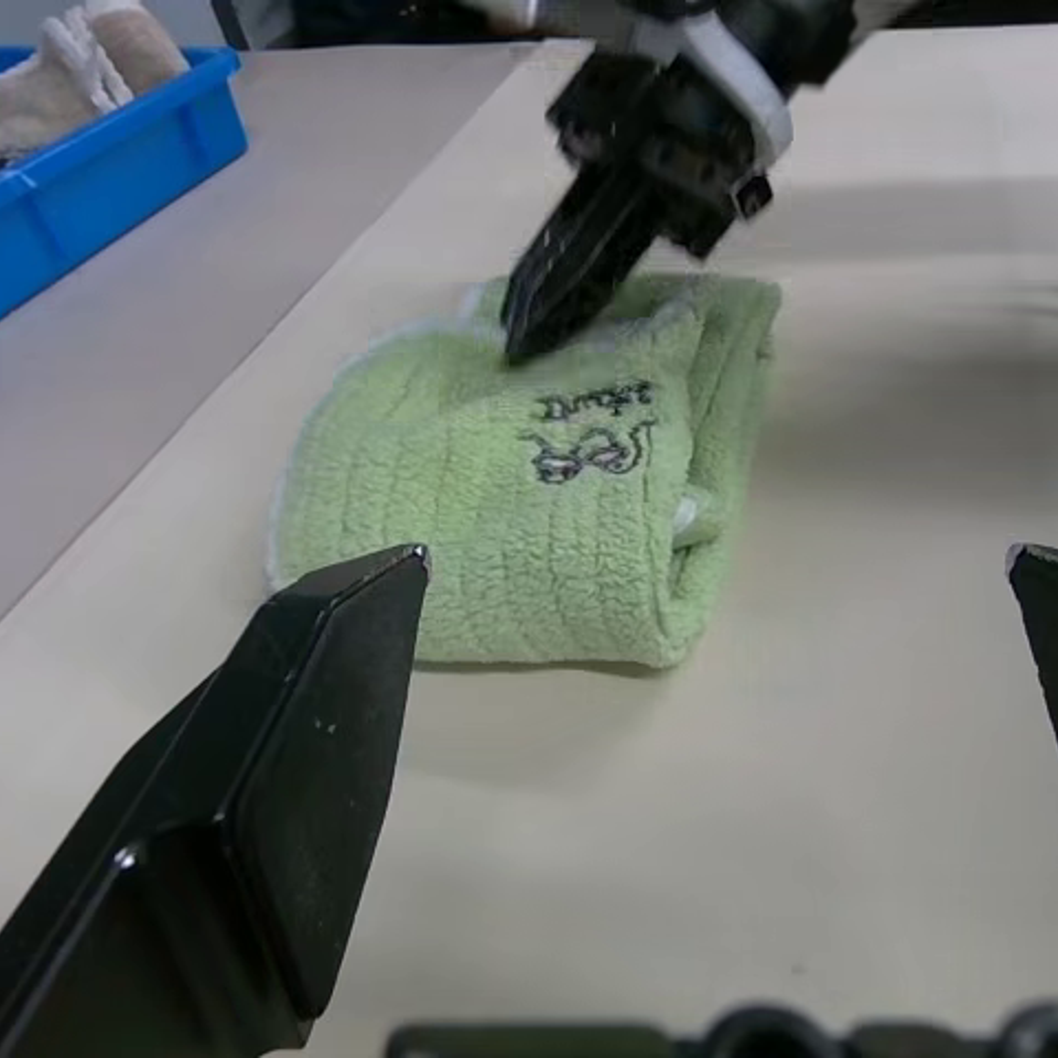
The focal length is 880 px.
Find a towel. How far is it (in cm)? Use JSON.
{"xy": [569, 486], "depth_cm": 23.5}
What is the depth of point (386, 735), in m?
0.089
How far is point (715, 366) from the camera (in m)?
0.286
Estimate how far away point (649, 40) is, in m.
0.248
